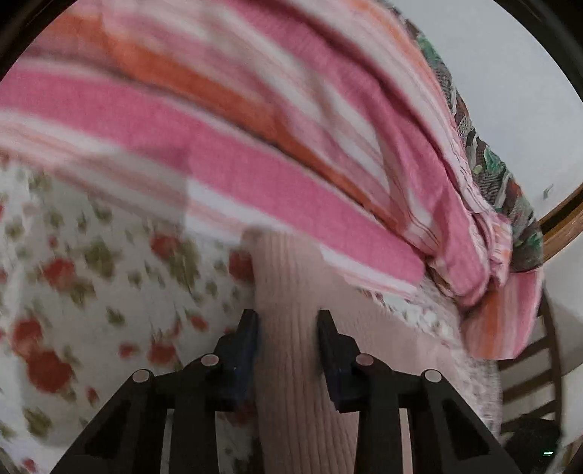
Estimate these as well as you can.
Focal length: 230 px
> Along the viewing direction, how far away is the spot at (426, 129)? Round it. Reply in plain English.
Estimated at 18 centimetres.
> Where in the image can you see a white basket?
I'd need a view that shows the white basket, and this one doesn't.
